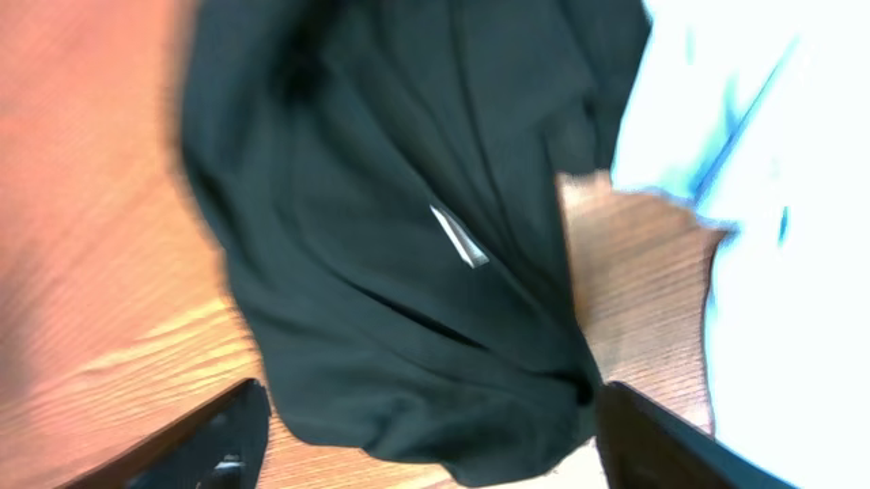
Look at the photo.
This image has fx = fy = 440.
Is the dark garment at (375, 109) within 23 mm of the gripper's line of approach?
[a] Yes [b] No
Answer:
b
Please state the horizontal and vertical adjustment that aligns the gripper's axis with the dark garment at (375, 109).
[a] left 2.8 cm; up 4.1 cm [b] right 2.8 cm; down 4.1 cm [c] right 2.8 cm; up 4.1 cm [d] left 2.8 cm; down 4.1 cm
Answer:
a
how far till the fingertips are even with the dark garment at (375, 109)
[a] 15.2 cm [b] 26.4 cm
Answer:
a
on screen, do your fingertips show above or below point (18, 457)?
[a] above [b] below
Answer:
a
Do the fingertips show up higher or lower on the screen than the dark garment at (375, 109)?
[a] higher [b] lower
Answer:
b
